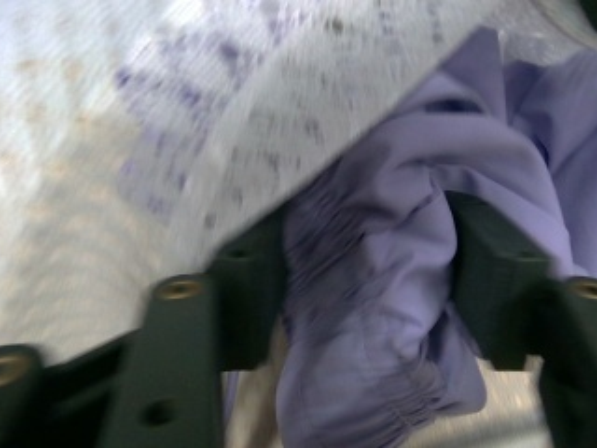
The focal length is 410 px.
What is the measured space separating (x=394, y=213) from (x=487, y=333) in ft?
0.100

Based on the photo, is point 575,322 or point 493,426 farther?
point 493,426

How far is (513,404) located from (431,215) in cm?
7.9

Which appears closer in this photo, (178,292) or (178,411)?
(178,411)

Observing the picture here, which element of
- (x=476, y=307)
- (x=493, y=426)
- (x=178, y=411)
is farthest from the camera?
(x=493, y=426)

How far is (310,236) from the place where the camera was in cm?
9.4

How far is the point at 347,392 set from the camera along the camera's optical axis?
0.080 metres

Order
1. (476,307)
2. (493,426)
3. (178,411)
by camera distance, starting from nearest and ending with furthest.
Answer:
1. (178,411)
2. (476,307)
3. (493,426)

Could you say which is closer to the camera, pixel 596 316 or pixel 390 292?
pixel 596 316

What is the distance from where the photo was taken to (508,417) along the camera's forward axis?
0.393 feet

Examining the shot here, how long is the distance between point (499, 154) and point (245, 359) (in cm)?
7.6

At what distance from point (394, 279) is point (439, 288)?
1.0 cm

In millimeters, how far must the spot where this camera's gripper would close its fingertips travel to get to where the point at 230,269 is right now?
48

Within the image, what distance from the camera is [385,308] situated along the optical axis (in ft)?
0.262

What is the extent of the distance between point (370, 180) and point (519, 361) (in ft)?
0.152

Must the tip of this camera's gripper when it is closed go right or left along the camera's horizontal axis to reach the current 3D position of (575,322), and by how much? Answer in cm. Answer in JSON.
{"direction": "right", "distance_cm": 2.0}

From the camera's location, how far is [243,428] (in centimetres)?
11.8

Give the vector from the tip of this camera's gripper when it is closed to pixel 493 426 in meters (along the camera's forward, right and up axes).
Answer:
(0.009, 0.040, -0.060)

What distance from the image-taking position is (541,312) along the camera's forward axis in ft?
0.215

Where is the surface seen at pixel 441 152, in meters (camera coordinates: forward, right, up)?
(0.093, 0.034, 0.017)

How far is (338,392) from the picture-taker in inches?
3.17

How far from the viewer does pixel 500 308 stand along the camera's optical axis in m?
0.067

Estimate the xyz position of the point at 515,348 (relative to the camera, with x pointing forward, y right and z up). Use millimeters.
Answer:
(69, 39, -22)

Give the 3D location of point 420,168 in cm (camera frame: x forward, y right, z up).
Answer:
(9.3, 2.9, 1.3)

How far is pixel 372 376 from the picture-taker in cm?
7.8
